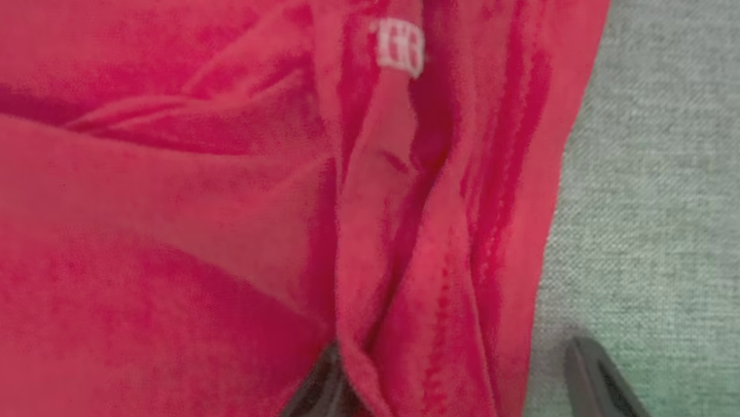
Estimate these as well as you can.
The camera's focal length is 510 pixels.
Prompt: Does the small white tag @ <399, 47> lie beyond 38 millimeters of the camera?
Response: Yep

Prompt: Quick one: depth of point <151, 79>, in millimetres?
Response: It's 107 millimeters away.

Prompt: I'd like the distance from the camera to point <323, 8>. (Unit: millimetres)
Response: 99 millimeters or so.

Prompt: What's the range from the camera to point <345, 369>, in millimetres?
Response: The camera is 89 millimeters from point <345, 369>.

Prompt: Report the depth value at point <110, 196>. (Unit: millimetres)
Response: Around 102 millimeters.

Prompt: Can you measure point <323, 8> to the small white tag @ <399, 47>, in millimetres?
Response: Somewhere around 17 millimeters.

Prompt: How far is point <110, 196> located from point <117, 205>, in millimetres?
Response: The distance is about 2 millimeters.

